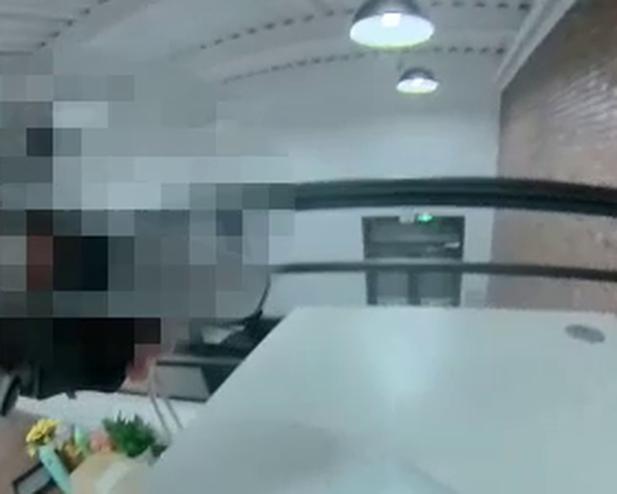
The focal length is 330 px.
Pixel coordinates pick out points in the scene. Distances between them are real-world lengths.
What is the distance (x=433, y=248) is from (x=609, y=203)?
19.105 feet

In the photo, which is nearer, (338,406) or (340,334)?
(338,406)

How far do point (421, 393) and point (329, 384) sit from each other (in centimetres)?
11.5

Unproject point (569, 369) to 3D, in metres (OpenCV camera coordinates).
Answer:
(0.317, 0.132, 0.307)

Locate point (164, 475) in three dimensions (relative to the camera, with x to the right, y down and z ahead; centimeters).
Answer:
(-15.7, 20.9, 27.9)

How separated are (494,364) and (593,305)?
1.853m

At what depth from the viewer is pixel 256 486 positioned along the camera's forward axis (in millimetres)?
245

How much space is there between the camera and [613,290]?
1.304 m

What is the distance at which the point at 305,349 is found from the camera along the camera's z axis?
0.480 m

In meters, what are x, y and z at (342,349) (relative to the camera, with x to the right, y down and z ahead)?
(0.045, 0.143, 0.460)

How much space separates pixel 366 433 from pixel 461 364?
0.164 meters

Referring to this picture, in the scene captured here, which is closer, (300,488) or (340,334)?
(300,488)

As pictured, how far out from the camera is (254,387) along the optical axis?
1.337ft

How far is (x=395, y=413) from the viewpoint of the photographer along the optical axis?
30.4 centimetres

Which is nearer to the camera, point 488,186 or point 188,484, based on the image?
point 188,484

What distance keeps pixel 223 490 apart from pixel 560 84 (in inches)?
132.35

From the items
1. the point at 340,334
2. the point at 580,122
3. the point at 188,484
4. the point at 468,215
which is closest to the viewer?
the point at 188,484

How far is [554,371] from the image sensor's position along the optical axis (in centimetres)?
30.9

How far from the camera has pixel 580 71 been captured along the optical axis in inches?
74.72

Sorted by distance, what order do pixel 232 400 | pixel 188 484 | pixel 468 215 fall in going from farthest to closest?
pixel 468 215
pixel 232 400
pixel 188 484

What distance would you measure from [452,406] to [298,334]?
29.8 centimetres

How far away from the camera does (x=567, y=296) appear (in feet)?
6.384

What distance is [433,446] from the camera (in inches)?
9.66
